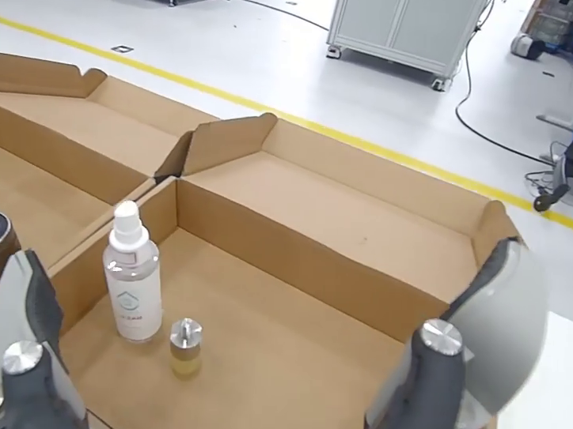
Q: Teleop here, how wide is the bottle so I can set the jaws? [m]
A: 0.039
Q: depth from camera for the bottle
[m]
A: 0.279
